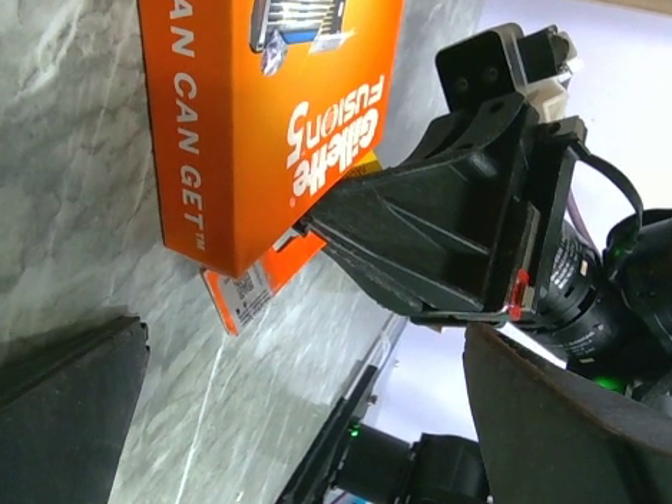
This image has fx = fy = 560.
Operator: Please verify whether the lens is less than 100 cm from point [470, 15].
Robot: Yes.
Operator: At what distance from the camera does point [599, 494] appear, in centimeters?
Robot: ~7.5 cm.
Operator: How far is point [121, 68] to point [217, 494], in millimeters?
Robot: ~210 mm.
